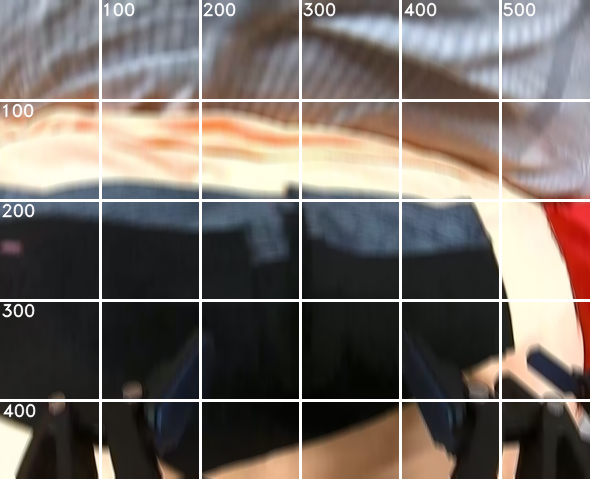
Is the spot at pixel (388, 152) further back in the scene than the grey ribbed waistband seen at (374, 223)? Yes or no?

Yes.

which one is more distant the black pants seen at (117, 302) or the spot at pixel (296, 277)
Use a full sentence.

Measured from the camera, the farther of the black pants seen at (117, 302) and the spot at pixel (296, 277) is the spot at pixel (296, 277).

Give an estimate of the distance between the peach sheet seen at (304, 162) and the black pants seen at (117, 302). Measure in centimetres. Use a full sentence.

The straight-line distance between the peach sheet seen at (304, 162) and the black pants seen at (117, 302) is 20.8 cm.

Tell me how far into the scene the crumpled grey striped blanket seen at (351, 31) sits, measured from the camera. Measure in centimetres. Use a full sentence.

Looking through the camera, the crumpled grey striped blanket seen at (351, 31) is about 17.6 cm away.

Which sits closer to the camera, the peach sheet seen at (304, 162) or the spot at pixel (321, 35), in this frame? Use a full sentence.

Of the peach sheet seen at (304, 162) and the spot at pixel (321, 35), the one in front from the camera's view is the spot at pixel (321, 35).

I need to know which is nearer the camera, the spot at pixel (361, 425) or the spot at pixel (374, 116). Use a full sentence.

Out of the spot at pixel (361, 425) and the spot at pixel (374, 116), closest to the camera is the spot at pixel (361, 425).

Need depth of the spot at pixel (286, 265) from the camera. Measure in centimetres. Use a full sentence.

Looking through the camera, the spot at pixel (286, 265) is about 21.9 cm away.

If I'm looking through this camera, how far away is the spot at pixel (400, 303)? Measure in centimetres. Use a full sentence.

The camera is separated from the spot at pixel (400, 303) by 22.6 cm.

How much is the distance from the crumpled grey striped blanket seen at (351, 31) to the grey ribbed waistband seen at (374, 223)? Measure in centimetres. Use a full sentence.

Between the crumpled grey striped blanket seen at (351, 31) and the grey ribbed waistband seen at (374, 223), the distance is 16.3 cm.

